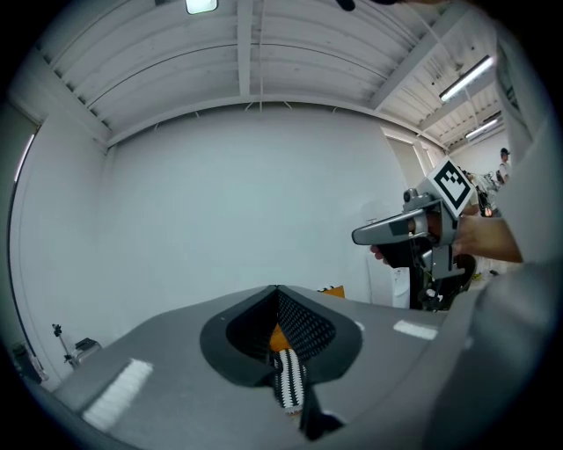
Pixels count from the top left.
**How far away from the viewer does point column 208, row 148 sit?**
Approx. 46.3 inches.

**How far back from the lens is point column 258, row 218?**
Approx. 44.7 inches.

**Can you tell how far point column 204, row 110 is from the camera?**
Approx. 48.8 inches.

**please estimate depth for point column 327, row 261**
Approx. 45.9 inches.

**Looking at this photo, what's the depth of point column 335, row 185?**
Approx. 51.2 inches.

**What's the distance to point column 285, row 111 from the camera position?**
Approx. 54.9 inches.

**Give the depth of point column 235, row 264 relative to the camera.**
Approx. 41.2 inches.

